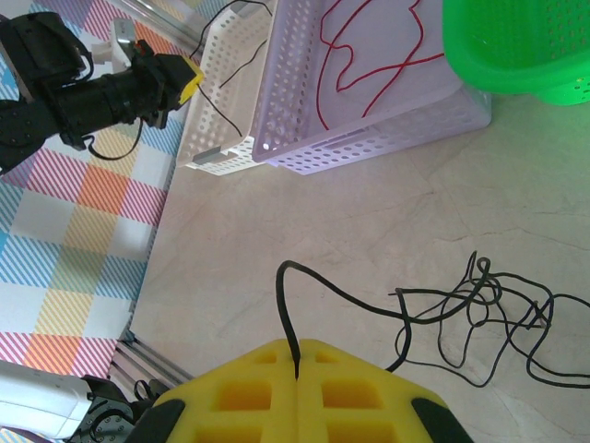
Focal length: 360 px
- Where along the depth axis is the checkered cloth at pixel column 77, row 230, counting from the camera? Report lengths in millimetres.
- Roughly 736 millimeters.
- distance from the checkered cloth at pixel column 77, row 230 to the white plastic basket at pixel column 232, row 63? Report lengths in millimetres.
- Looks like 459 millimeters.
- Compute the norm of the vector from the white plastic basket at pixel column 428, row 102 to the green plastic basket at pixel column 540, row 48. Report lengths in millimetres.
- It's about 120 millimeters.
